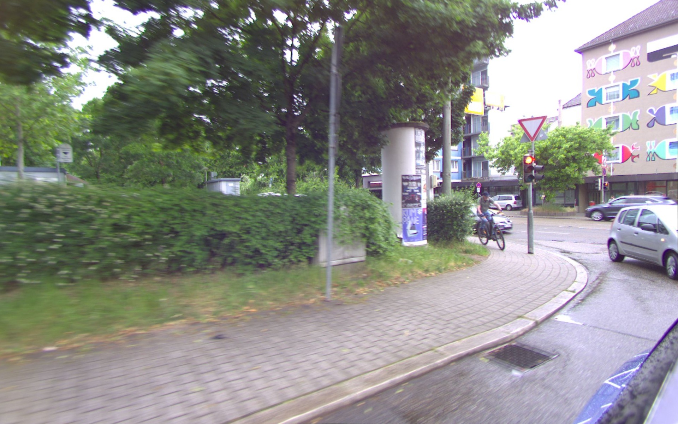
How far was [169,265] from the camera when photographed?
18.6 feet

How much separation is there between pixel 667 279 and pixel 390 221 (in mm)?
5895

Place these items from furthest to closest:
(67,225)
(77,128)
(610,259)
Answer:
(610,259)
(77,128)
(67,225)

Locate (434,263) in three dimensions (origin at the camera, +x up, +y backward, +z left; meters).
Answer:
(-1.16, -7.62, -2.18)

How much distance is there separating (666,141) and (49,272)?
1624 inches

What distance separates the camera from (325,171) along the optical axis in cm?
2240

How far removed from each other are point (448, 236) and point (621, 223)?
15.1 feet

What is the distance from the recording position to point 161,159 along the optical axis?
89.7 feet

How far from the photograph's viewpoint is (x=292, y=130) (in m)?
7.50

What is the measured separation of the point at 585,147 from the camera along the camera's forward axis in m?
28.3

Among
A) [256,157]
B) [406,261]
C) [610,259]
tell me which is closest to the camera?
[406,261]

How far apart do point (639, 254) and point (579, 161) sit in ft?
77.3

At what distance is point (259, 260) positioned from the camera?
245 inches

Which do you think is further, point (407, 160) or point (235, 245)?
point (407, 160)

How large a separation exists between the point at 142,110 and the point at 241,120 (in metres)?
1.88

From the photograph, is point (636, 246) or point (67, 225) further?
point (636, 246)

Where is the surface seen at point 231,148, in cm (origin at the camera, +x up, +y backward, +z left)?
(161, -992, 292)

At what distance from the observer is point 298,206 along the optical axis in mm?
6476

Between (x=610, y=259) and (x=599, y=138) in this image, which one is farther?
(x=599, y=138)

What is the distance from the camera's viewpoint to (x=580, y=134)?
28.2 meters

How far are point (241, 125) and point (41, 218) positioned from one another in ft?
9.26

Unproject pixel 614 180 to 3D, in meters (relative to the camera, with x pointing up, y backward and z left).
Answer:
(2.43, -32.55, -25.98)

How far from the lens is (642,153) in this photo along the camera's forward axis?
31.2 meters
